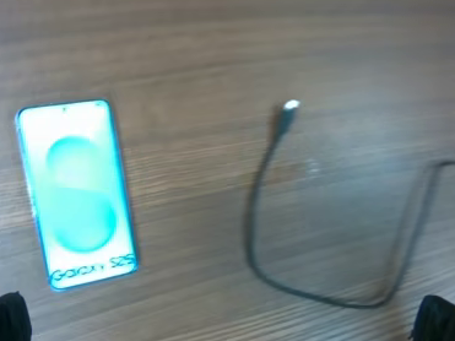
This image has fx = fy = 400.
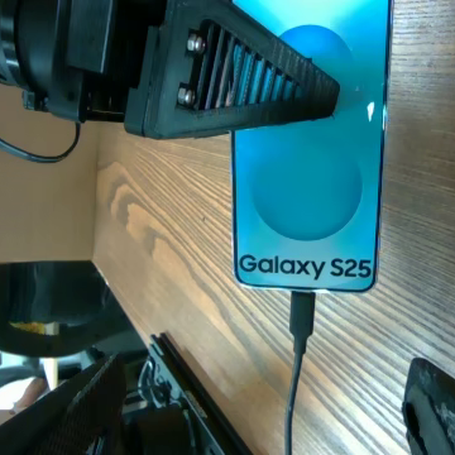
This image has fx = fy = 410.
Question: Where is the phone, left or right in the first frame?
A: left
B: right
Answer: A

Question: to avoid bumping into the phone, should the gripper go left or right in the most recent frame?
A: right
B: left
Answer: B

